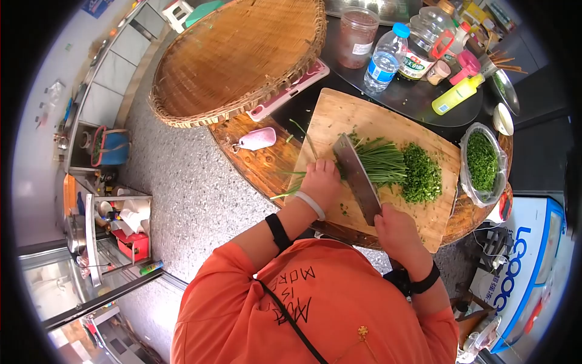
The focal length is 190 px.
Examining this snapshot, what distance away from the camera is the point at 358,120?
40.0cm

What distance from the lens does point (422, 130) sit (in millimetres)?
373

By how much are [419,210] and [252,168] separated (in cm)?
43.3

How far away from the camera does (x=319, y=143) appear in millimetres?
410

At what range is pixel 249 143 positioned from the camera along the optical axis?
0.435 m

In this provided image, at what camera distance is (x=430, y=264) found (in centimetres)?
22.4

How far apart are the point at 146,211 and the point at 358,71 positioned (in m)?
1.833

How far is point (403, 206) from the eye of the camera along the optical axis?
0.397 m

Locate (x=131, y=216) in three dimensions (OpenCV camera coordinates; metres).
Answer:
(-1.393, 0.196, 1.105)

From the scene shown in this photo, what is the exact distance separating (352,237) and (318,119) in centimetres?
29.4

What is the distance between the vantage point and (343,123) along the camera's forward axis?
1.323 ft

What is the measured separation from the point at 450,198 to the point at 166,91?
2.961 feet

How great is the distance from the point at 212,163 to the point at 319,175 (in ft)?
3.945

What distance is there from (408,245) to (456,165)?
1.135 ft

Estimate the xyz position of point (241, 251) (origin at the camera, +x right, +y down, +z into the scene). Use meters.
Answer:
(-0.088, 0.094, 0.282)

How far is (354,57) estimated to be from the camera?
0.368m

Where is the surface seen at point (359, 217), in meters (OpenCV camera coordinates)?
(0.146, 0.056, 0.409)

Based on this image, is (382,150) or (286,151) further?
(286,151)

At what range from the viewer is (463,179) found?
0.361m
